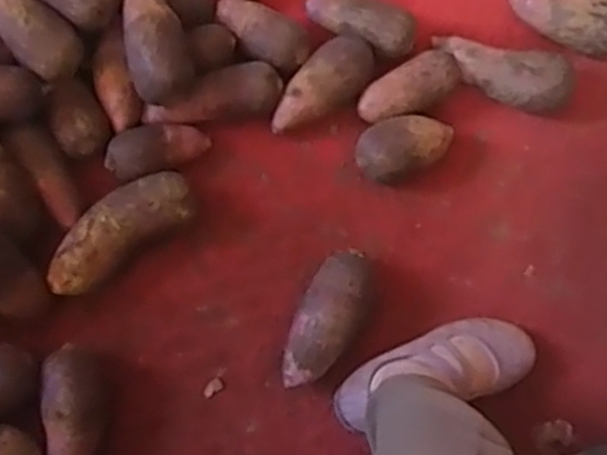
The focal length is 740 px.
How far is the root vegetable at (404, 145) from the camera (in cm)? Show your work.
Endpoints: (360, 171), (449, 125)
True size ≈ 13.1 cm
Size in the image = sqrt((449 - 360)^2 + (171 - 125)^2) = 100 px
Depth = focal length * true size / size in the image = 740 * 13.1 / 100 = 96.9 cm
